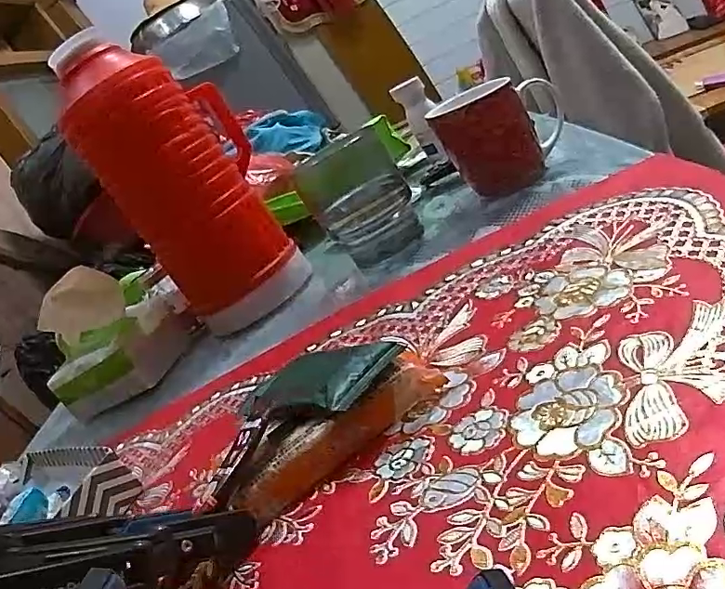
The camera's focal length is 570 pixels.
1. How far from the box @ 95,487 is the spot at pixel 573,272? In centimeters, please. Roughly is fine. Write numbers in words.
Thirty-two centimetres.
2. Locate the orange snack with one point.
337,441
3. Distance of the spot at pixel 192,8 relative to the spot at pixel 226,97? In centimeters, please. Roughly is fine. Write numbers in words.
Forty-eight centimetres.
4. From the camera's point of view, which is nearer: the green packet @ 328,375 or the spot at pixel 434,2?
The green packet @ 328,375.
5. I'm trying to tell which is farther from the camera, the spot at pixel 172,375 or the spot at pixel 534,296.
The spot at pixel 172,375.
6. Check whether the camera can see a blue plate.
No.
